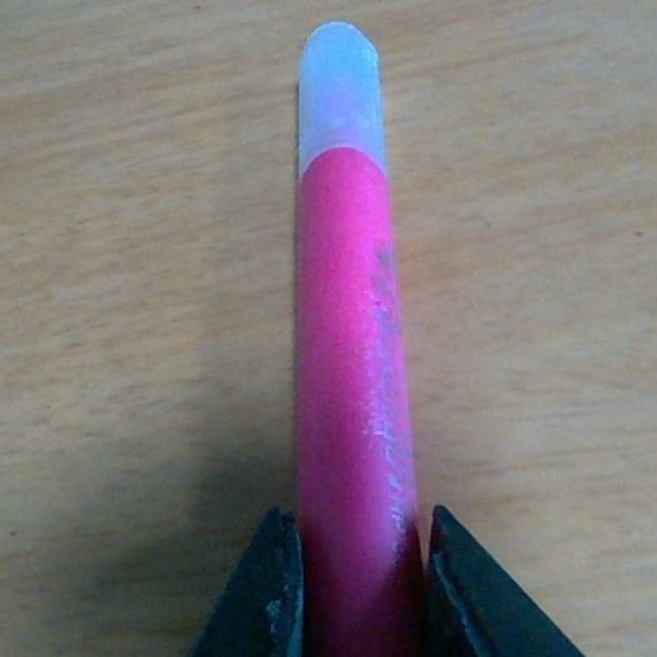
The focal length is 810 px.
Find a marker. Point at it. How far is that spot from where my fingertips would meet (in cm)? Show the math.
Where the fingertips would meet: pixel (341, 559), depth ≈ 10.2 cm
Marker: pixel (358, 508), depth ≈ 9.6 cm
Ahead = object depth − fingertip depth = 9.6 − 10.2 = -0.6 cm
Right of the fingertips ≈ 0.2 cm
Down from the fingertips ≈ -0.7 cm
Total distance = √(ahead² + right² + down²) = √((-0.6)² + 0.2² + (-0.7)²) = 0.9 cm
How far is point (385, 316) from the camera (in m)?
0.114
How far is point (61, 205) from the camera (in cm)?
15.7
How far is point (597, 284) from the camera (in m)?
0.132
